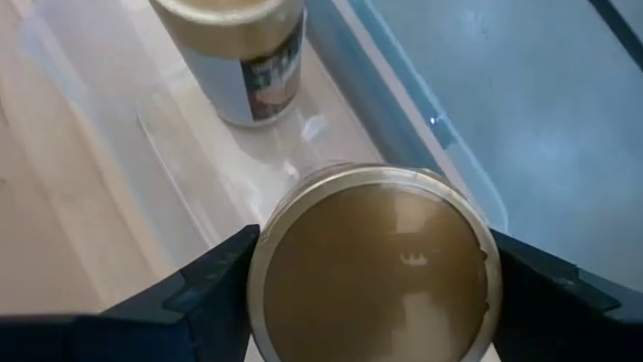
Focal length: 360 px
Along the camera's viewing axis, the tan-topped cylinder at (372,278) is 82 millimetres out.
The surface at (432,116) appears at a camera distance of 244 millimetres.
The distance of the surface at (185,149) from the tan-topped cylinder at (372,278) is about 187 millimetres.
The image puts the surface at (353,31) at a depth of 245 millimetres.
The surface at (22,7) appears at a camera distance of 245 millimetres.
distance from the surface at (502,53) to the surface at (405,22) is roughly 77 millimetres
